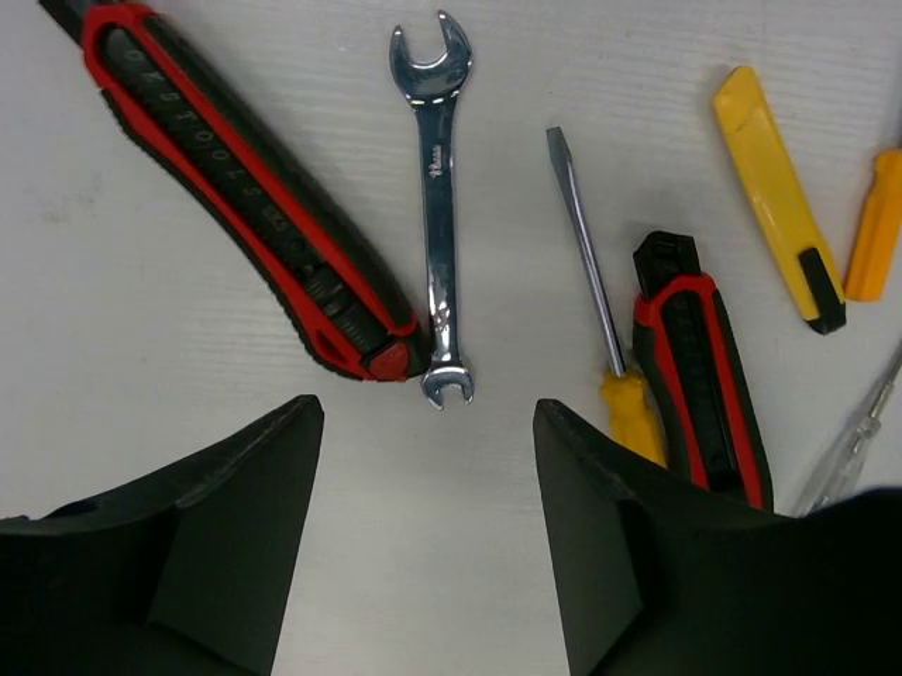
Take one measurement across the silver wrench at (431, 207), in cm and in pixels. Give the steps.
Physical span ≈ 12.1 cm
Opposite edges: (430, 62), (433, 404)
Span in the image = √((433 - 430)² + (404 - 62)²) = 342 px
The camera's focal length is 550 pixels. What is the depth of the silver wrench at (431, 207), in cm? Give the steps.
Depth = focal length × physical span / span in the image = 550 × 12.1 / 342 = 19.5 cm
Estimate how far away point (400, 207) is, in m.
0.186
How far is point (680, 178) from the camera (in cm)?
17.9
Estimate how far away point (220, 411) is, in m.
0.226
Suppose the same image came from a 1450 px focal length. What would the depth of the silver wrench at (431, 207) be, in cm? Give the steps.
Depth = focal length × physical span / span in the image = 1450 × 12.1 / 342 = 51.3 cm
